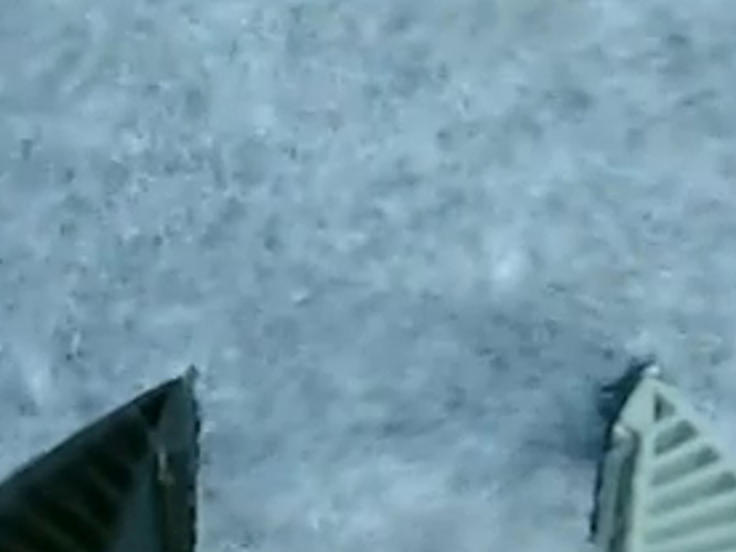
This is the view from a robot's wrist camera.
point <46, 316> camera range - 131 mm
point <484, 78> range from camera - 124 mm
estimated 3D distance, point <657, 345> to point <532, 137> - 26 mm
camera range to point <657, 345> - 130 mm
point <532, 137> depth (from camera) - 125 mm
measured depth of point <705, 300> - 129 mm
